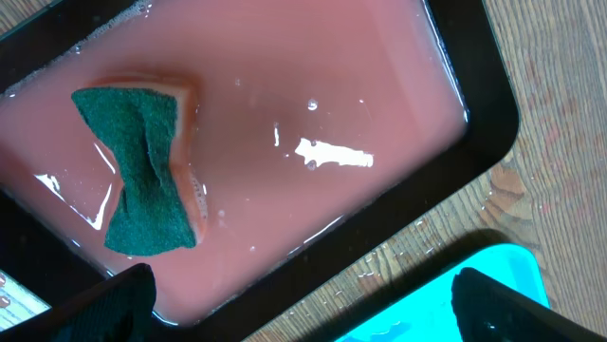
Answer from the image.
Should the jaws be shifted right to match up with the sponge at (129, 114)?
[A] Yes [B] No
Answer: [B] No
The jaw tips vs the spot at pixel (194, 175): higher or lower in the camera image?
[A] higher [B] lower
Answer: [B] lower
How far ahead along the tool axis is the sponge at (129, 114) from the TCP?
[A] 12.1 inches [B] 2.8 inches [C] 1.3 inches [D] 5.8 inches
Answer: [B] 2.8 inches
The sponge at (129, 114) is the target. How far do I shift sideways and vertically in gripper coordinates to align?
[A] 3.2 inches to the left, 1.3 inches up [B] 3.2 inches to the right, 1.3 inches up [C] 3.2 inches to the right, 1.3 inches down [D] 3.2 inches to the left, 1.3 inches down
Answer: [A] 3.2 inches to the left, 1.3 inches up
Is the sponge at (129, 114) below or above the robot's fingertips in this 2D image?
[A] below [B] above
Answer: [B] above
